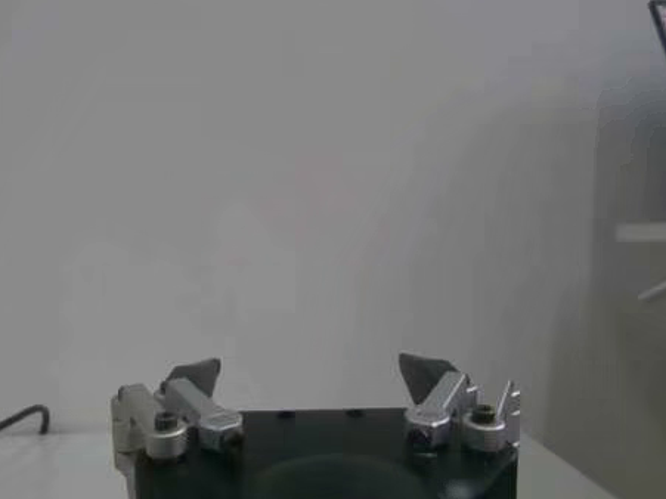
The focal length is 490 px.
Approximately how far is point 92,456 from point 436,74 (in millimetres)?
546

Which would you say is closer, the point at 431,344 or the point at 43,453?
the point at 43,453

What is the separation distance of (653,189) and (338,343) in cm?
43.8

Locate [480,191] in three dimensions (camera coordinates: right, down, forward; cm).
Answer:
(17.3, -6.8, 58.9)

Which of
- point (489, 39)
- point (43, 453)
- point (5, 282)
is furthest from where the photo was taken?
point (489, 39)

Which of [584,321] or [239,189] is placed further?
[584,321]

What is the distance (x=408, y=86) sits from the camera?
56.7 centimetres

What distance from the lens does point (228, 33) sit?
0.528 metres

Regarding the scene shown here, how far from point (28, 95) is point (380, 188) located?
393mm

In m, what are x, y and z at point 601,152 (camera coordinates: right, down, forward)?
(0.326, -0.117, 0.617)

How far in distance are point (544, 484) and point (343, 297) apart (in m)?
0.265

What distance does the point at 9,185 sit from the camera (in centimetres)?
49.4

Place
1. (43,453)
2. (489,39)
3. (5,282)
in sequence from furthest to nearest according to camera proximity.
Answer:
(489,39), (5,282), (43,453)

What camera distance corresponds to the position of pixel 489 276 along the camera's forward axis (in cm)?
59.6

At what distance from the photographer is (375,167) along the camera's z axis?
564mm

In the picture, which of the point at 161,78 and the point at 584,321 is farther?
the point at 584,321

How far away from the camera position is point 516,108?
59.3 centimetres

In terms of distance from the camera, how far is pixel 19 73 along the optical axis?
19.33 inches

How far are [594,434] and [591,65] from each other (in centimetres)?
45.6

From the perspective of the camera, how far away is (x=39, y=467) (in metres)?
0.420

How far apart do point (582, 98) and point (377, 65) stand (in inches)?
10.08

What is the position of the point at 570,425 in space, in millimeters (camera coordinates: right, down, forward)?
(297, 221, 623)

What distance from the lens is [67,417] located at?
50.9 cm
